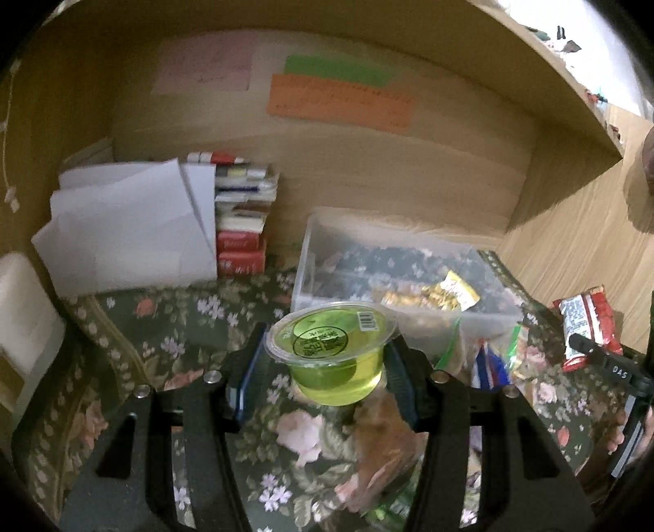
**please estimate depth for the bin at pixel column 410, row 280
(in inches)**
approximately 15.2 inches

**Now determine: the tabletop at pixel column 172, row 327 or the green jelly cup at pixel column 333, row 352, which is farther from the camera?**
the tabletop

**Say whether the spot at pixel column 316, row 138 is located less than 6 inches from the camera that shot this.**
nope

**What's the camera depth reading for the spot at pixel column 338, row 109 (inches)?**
approximately 11.8 inches

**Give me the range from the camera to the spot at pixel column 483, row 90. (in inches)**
approximately 11.2 inches

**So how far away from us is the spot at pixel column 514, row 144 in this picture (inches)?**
approximately 13.7 inches

